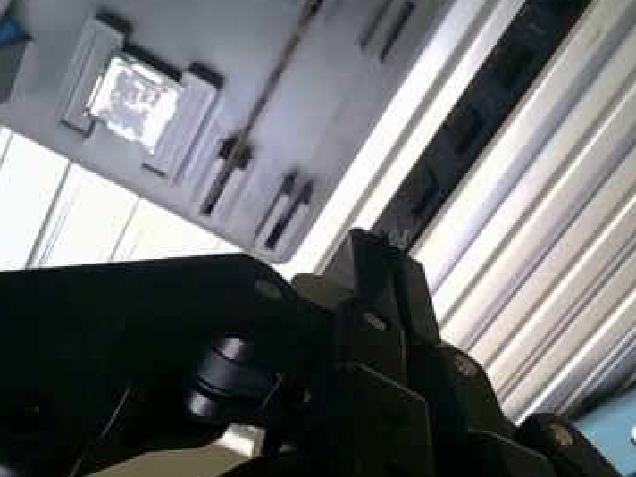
(1) Say the depth of the square silver processor located at (133,100).
Solution: Approximately 33 cm.
(2) the square silver processor located at (133,100), width
Solution: Approximately 4 cm.
